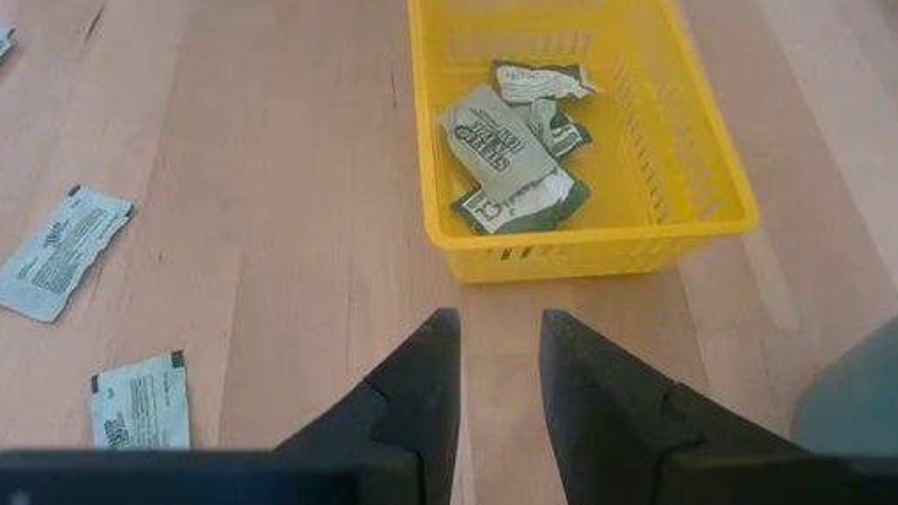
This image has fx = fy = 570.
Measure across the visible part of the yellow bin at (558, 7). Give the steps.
Actual size ≈ 11.4 cm
Edges: (416, 122), (714, 100)
Apparent size = √((714 − 416)² + (122 − 100)²) = 299 px
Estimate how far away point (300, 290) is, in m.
0.24
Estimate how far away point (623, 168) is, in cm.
26.7
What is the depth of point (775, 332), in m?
0.23
